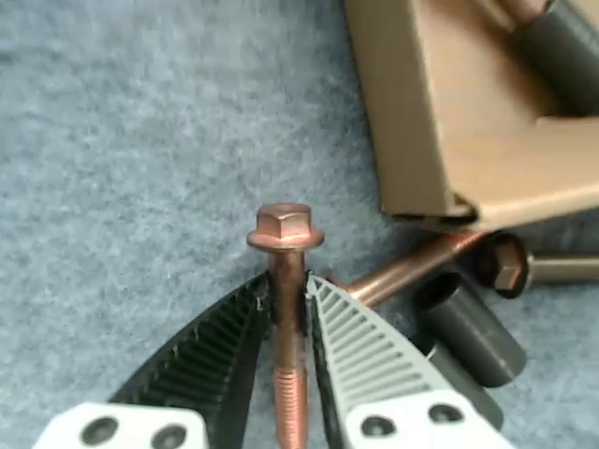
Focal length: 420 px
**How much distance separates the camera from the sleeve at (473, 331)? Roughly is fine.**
About 13 cm

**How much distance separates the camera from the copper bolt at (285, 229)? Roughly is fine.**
About 11 cm

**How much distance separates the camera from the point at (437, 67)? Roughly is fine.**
About 14 cm

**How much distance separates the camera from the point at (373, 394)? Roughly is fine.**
About 8 cm

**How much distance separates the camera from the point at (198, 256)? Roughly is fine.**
About 13 cm

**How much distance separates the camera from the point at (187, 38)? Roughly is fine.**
About 13 cm

